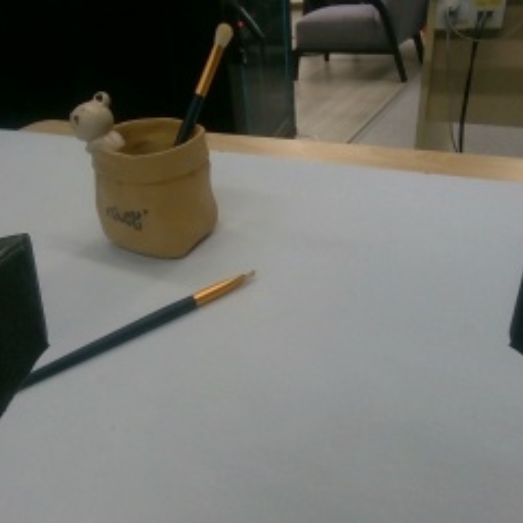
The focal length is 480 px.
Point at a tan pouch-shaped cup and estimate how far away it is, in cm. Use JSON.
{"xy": [155, 199], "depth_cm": 30.1}
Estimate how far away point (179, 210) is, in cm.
31.0
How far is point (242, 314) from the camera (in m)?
0.27
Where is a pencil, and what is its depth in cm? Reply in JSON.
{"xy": [210, 293], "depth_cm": 28.2}
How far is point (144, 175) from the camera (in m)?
0.29
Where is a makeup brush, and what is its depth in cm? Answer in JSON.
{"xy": [223, 33], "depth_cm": 31.2}
